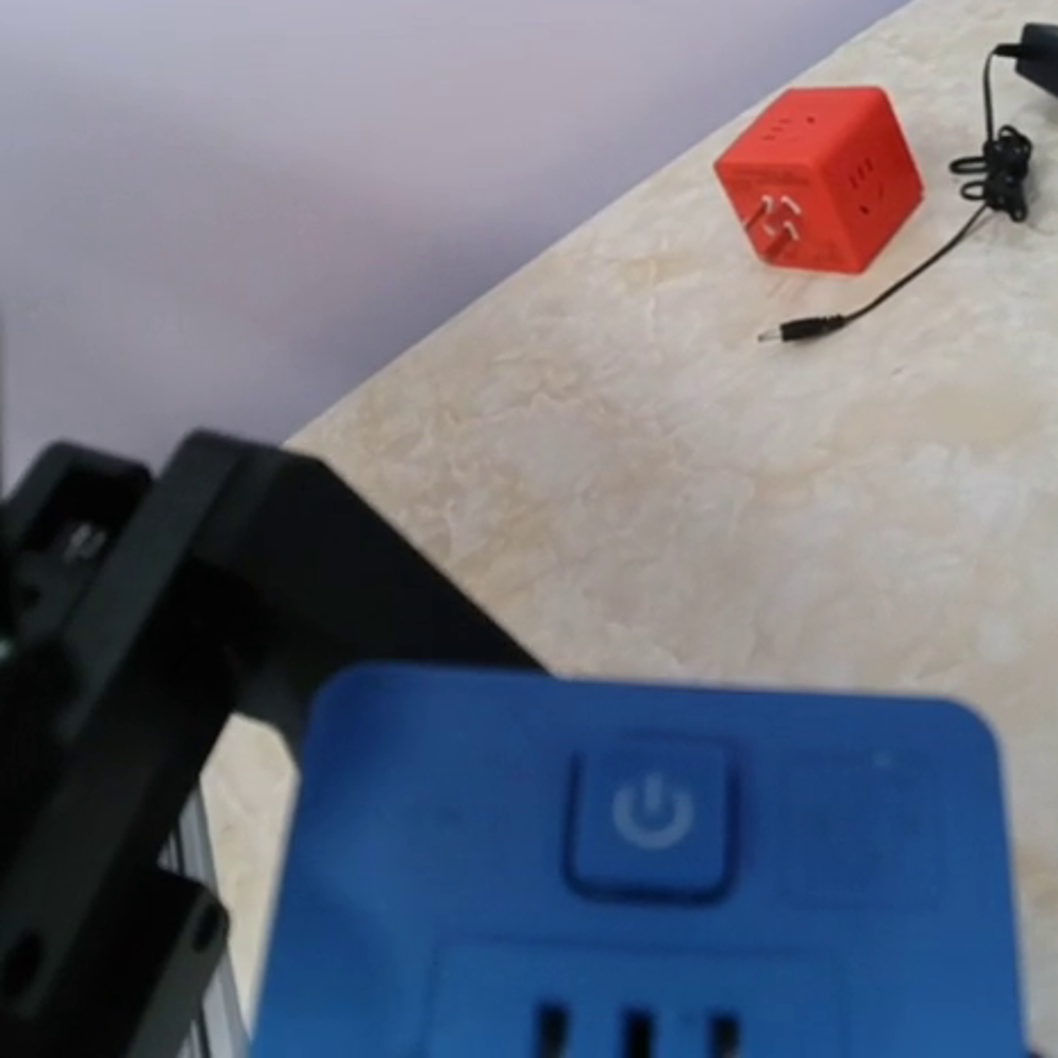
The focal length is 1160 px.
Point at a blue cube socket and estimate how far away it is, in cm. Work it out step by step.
Location: (539, 866)
Edge pixels: (287, 862), (1009, 862)
Size in pixels = 1009 - 287 = 722 px
True size ≈ 5.9 cm
Distance = focal length * true size / size in pixels = 1160 * 5.9 / 722 = 9.5 cm
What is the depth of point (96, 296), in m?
0.610
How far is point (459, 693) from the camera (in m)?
0.100
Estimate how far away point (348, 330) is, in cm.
67.6
